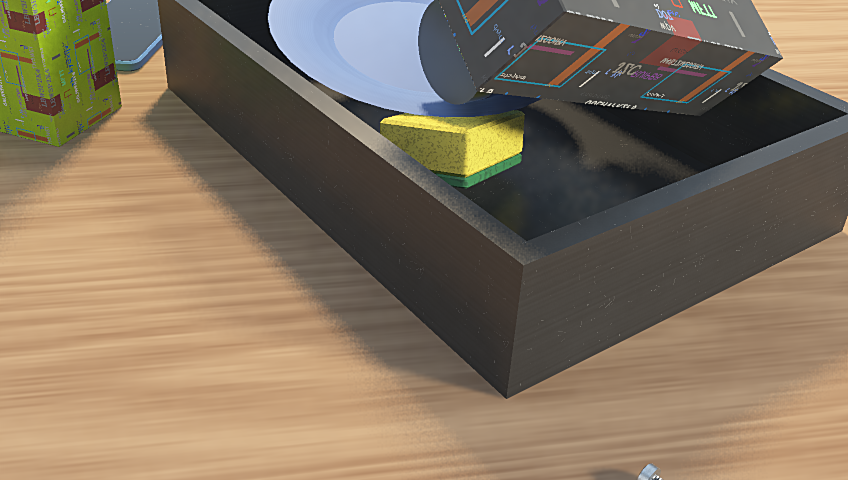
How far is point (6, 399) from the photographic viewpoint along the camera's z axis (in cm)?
41.2

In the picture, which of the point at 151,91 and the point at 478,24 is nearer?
the point at 478,24

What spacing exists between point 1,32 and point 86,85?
0.061 m

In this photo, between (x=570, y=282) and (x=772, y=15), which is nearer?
(x=570, y=282)

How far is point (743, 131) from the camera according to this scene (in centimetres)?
57.9

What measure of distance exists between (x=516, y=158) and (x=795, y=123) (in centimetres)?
16.3

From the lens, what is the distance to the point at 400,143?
0.525m

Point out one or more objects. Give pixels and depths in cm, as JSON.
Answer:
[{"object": "sponge", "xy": [459, 144], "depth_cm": 50.9}]

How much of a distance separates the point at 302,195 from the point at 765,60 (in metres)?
0.273

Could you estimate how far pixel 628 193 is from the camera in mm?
576

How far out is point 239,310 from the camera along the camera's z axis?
470 millimetres

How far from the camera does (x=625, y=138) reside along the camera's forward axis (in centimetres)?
63.6

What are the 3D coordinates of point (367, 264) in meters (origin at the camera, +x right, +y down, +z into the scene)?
(-0.030, 0.013, 0.500)

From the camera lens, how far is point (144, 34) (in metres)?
0.733

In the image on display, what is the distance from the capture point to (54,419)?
404mm

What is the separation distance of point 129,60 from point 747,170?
0.452 meters

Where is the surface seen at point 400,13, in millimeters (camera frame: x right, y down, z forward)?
(-16, -157, 649)
